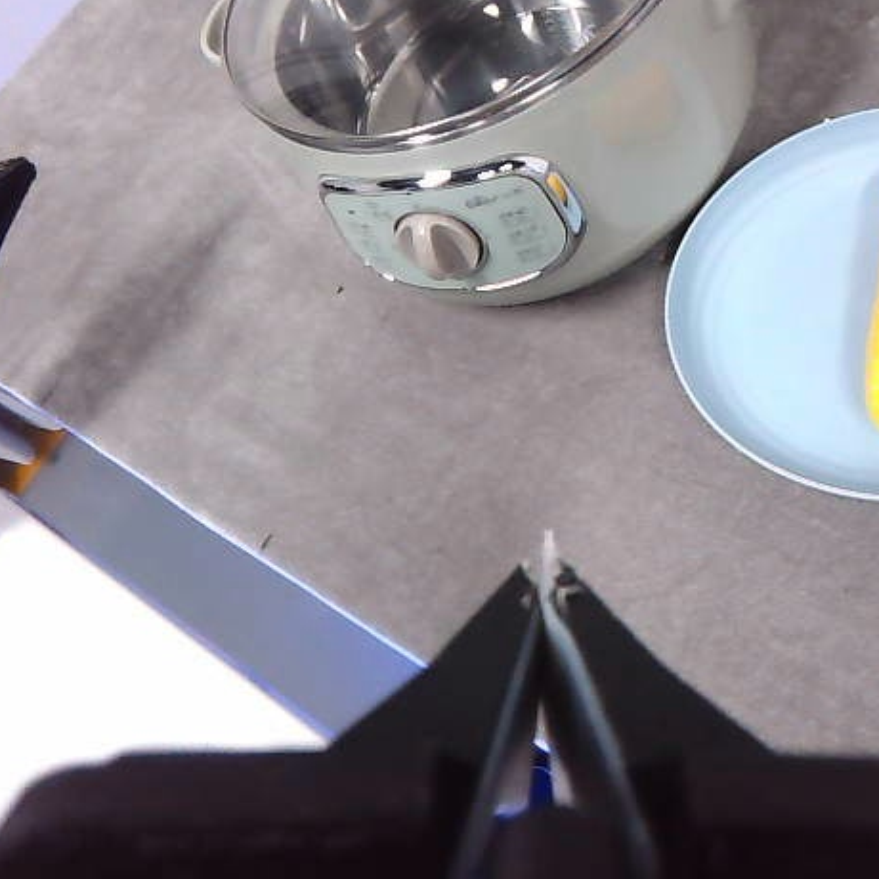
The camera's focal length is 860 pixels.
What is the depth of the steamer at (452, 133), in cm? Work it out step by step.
Physical size ~ 21.6 cm
Edge pixels: (274, 133), (738, 133)
Size in pixels = 738 - 274 = 464 px
Distance = focal length * physical size / size in pixels = 860 * 21.6 / 464 = 40.0 cm
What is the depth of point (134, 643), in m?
0.45
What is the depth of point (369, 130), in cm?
47.4
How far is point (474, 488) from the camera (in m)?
0.42
